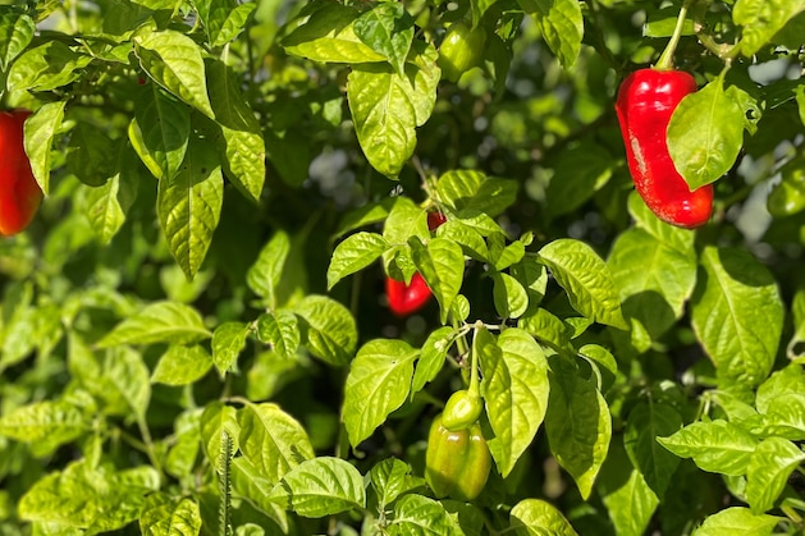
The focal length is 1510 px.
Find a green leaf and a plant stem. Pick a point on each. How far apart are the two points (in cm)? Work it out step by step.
Green leaf: at (512, 393), depth ≈ 60.1 cm
Plant stem: at (672, 42), depth ≈ 63.2 cm
Offset in the image plane ≈ 16.0 cm
Depth offset = 63.2 − 60.1 = 3.1 cm
Total distance = √(offset in the image plane² + depth offset²) = √(16.0² + 3.1²) = 16.3 cm
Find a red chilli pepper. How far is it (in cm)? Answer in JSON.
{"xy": [652, 146], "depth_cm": 63.8}
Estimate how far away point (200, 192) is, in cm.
65.2
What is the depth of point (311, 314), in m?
0.703
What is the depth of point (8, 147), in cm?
68.5
